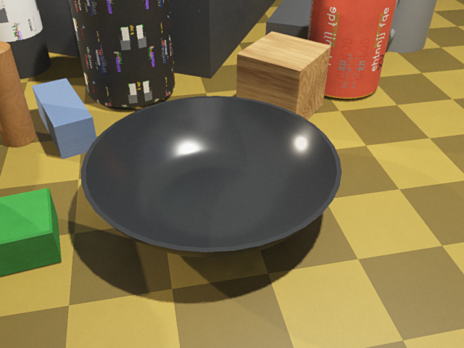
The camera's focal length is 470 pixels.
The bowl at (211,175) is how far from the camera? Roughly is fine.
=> Roughly 0.35 m.
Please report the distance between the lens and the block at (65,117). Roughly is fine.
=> Roughly 0.37 m.
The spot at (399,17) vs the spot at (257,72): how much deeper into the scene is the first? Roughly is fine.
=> Roughly 0.13 m.
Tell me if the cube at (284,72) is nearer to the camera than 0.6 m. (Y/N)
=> Y.
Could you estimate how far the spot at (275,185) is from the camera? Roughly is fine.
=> Roughly 0.34 m.
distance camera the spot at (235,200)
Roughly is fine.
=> Roughly 0.33 m.
